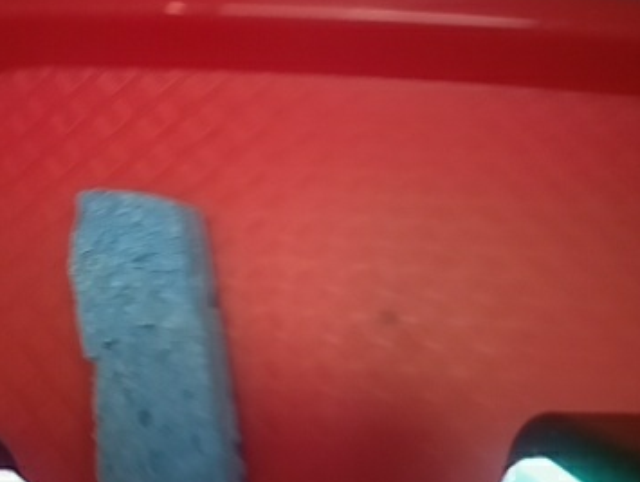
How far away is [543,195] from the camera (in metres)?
0.177

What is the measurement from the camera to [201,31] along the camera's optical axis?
0.554 feet

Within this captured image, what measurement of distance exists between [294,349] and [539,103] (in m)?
0.101

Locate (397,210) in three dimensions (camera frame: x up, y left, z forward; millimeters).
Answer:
(9, -22, 174)

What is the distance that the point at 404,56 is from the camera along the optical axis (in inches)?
6.92

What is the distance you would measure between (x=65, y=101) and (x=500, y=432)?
0.157m

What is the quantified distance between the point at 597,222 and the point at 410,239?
5.4cm

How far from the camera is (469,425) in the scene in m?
0.165

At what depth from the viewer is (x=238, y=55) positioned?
0.174 meters

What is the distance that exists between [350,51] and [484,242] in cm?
6.6

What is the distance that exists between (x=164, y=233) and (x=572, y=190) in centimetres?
11.6

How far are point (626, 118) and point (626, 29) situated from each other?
0.084 ft

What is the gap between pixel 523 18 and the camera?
170 mm

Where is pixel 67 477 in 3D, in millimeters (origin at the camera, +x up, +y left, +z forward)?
(-65, 69, 154)

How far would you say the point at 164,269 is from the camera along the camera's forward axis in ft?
0.521

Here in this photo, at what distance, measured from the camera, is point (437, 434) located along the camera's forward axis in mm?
164

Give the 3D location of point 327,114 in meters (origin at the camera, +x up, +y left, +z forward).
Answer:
(0.037, -0.002, 0.177)

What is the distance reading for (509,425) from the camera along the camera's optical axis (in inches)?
6.53
